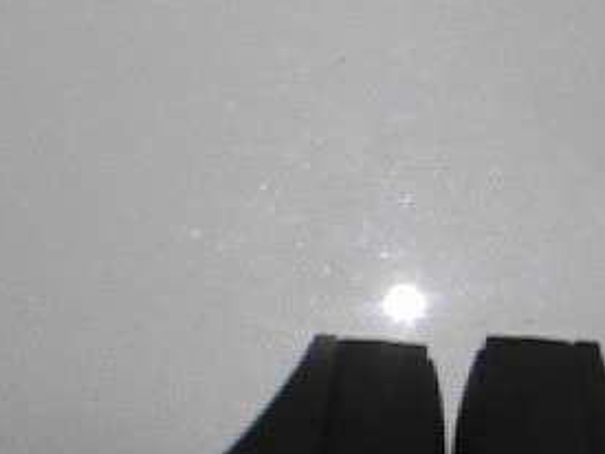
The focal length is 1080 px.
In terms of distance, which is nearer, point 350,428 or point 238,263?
point 350,428

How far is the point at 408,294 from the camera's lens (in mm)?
363

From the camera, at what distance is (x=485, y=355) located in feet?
0.36

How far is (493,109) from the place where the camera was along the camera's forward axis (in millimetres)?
407

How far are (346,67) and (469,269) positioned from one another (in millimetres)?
106

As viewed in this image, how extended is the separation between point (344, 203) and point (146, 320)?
0.257ft

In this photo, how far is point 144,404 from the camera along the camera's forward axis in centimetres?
34.9

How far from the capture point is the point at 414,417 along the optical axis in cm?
9.9

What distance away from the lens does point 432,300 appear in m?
0.36

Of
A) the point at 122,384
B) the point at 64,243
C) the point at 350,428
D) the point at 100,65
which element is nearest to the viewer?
the point at 350,428

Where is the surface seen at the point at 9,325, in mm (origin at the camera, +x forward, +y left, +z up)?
(371, 94, -31)

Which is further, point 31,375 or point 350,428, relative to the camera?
point 31,375

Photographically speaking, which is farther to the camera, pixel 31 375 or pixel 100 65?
pixel 100 65

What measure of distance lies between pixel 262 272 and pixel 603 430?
0.28m

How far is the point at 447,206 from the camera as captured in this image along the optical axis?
38.2cm

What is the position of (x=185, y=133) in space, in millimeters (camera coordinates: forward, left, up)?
(413, 43, 35)

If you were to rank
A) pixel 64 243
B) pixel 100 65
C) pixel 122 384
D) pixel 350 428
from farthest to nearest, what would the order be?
pixel 100 65 > pixel 64 243 > pixel 122 384 > pixel 350 428

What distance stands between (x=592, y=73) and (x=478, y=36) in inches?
1.95

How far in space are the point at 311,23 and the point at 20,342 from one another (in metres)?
0.17

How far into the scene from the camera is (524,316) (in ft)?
1.16

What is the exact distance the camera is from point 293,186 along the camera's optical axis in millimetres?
394

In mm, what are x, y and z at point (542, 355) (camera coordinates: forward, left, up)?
(109, -24, -13)

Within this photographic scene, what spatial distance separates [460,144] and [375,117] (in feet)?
0.12
